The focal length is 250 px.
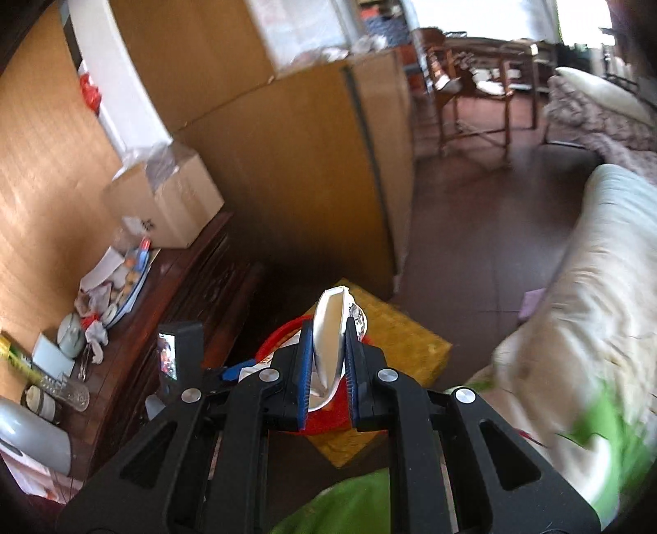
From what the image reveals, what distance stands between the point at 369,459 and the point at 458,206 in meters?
1.014

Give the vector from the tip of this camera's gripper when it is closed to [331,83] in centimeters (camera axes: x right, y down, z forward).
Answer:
(0.3, -36.1, 24.9)

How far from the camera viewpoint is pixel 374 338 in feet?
1.830

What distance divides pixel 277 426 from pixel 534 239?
1.072 meters

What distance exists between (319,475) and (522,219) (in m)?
1.168

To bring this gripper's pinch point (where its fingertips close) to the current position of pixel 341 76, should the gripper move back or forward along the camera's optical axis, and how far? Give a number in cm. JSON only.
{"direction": "forward", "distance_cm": 23.3}

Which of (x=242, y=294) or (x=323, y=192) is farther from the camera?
(x=242, y=294)

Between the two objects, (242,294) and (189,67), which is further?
(242,294)

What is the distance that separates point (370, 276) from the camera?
30.09 inches

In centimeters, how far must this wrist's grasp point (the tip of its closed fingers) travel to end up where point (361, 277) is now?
66.0

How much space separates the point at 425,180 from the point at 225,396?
1330mm

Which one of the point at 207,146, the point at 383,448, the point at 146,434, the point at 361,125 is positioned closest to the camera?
the point at 146,434

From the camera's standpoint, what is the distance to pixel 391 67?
732 millimetres

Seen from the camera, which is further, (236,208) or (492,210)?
(492,210)

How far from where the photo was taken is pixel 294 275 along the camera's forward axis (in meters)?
0.882

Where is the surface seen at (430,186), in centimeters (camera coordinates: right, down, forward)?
(49.9, -37.6, 115.3)

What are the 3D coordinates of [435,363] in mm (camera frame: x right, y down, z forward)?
(222, 214, 468)

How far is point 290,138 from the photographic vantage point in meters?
0.491

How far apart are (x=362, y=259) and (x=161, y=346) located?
1.918 ft

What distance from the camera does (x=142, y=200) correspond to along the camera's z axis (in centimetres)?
49.2

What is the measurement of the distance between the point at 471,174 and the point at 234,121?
1.163m

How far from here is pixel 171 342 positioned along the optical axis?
0.631 ft

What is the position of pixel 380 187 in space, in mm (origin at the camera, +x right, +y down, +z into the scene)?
(111, -164, 536)

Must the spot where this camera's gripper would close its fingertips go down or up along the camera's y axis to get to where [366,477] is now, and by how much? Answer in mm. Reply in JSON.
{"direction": "down", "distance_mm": 254}

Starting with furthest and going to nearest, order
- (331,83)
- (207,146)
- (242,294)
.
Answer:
(242,294) > (207,146) > (331,83)

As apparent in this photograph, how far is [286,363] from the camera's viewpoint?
0.282ft

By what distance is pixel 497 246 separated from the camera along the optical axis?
79.3cm
